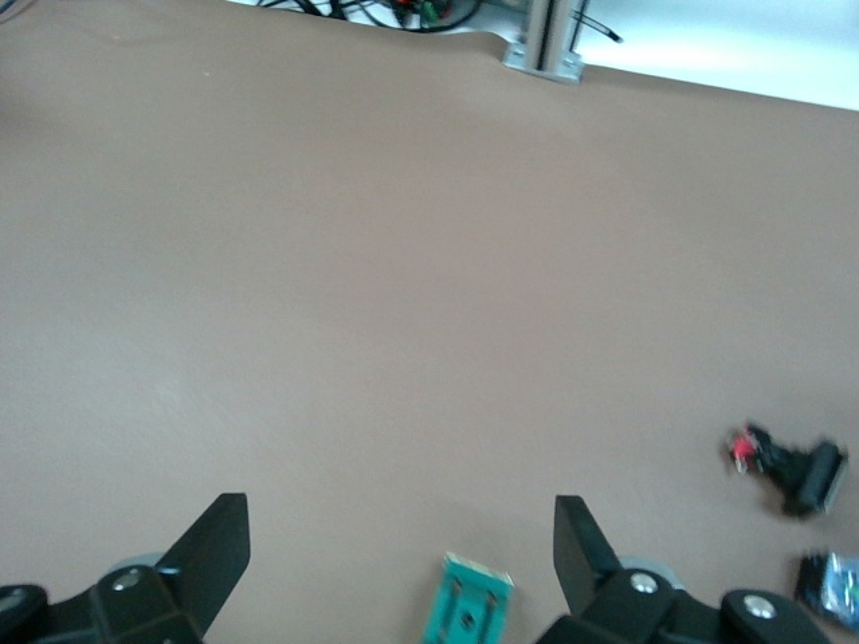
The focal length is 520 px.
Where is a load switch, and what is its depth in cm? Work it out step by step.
Location: (470, 607)
Endpoints: (435, 598), (505, 618)
Size in the image = sqrt((505 - 435)^2 + (618 - 598)^2) = 73 px
Actual size ≈ 4.1 cm
Depth = focal length * actual size / size in the image = 520 * 4.1 / 73 = 29.2 cm
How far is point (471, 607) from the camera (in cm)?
29.7
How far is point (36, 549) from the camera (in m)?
0.359
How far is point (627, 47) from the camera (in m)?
0.576
